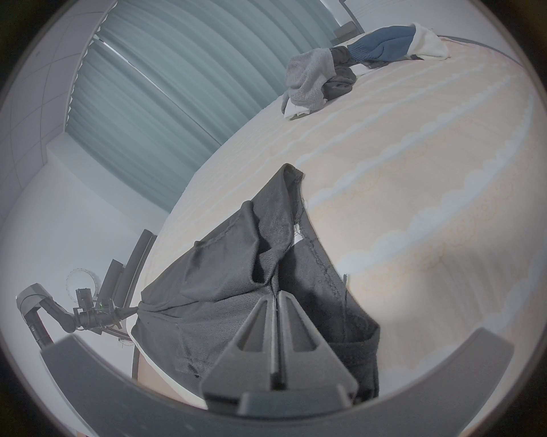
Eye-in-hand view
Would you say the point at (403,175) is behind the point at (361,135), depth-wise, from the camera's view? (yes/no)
No.
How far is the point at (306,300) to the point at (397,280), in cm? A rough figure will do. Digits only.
6
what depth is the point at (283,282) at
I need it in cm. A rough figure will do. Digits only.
11
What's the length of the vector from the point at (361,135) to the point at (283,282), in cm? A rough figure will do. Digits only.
18
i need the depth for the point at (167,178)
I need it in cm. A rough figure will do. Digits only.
174
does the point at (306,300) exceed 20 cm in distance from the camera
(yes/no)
No.
